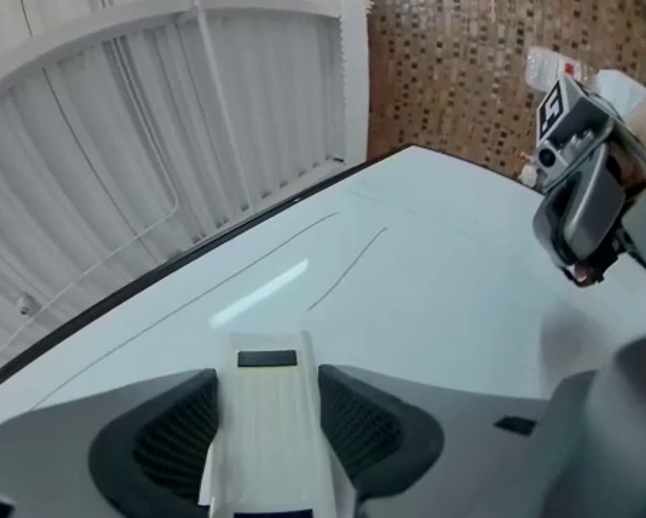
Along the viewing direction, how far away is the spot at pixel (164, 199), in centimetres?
123.9 centimetres from the camera.
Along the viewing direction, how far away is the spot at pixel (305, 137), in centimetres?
212.1 centimetres from the camera.
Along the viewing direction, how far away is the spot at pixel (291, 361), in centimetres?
11.4 centimetres from the camera.
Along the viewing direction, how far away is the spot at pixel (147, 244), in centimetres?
126.4 centimetres from the camera.
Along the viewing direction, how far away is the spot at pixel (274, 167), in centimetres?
198.2 centimetres from the camera.
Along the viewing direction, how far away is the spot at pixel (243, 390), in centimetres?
9.9 centimetres from the camera.
